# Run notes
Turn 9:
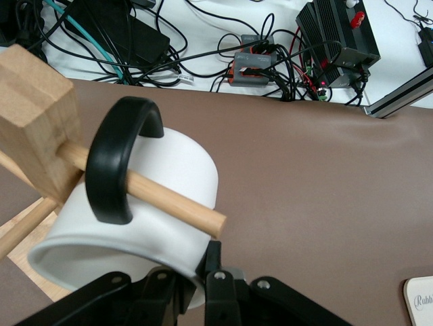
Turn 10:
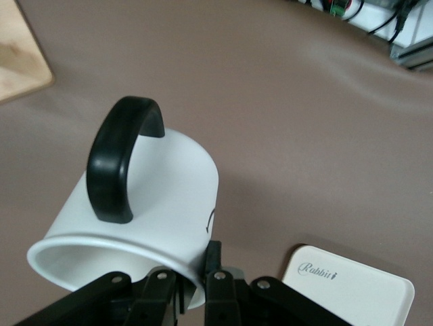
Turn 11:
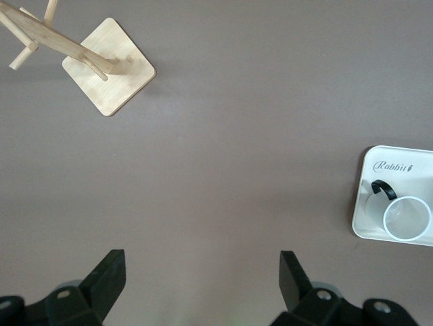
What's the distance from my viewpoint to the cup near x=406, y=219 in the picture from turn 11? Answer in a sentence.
The cup near x=406, y=219 in the picture from turn 11 appears at a camera distance of 0.587 meters.
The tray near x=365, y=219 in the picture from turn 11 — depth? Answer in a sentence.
The camera is separated from the tray near x=365, y=219 in the picture from turn 11 by 0.616 meters.
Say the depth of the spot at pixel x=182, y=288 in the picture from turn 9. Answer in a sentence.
Measured from the camera, the spot at pixel x=182, y=288 in the picture from turn 9 is 0.122 meters away.
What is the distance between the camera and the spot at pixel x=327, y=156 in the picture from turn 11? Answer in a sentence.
The camera is separated from the spot at pixel x=327, y=156 in the picture from turn 11 by 0.606 meters.
